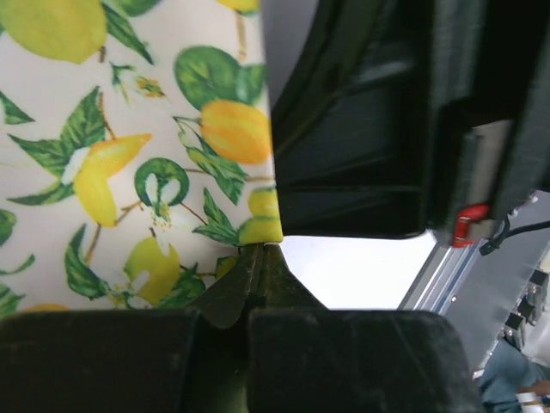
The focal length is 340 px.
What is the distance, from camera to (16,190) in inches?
3.56

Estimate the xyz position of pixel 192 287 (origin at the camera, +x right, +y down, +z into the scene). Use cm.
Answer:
(-3.4, 3.0, 13.2)

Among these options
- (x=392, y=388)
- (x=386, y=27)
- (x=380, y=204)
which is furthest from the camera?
(x=380, y=204)

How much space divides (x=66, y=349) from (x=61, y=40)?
85 millimetres

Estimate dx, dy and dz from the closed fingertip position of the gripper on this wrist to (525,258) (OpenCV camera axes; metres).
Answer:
(0.471, 0.072, 0.473)

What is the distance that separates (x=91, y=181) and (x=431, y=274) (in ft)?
1.042

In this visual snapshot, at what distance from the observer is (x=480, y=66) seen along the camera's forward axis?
2.96 inches

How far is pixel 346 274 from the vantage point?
0.218m

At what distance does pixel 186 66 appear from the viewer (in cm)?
9.8

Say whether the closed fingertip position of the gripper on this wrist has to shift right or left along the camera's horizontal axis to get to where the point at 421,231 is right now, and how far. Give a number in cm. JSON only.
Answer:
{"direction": "right", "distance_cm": 5.7}

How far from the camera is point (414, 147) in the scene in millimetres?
101

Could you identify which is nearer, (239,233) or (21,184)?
(21,184)

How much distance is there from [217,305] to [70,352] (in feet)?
0.157

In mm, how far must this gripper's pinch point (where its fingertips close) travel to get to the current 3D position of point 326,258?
57

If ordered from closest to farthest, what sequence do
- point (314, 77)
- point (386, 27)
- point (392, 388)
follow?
point (392, 388)
point (386, 27)
point (314, 77)

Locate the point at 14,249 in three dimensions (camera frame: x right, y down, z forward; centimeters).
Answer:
(-7.4, 1.1, 9.4)

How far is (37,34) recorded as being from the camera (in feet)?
0.268

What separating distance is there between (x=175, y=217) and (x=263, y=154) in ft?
0.130

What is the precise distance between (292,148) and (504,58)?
0.058 meters

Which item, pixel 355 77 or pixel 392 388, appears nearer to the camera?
pixel 392 388

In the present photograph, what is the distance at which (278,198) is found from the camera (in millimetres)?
122

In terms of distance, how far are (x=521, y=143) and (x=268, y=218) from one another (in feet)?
0.261

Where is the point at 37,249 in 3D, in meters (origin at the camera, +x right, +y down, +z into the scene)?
(-0.070, 0.011, 0.098)

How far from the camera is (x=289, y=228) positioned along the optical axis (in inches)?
5.19

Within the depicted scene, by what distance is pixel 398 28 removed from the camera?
7.3 cm

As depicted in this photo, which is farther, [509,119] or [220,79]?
[220,79]

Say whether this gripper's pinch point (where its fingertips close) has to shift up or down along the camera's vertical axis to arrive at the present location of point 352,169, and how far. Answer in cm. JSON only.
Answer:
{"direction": "up", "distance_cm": 3.0}
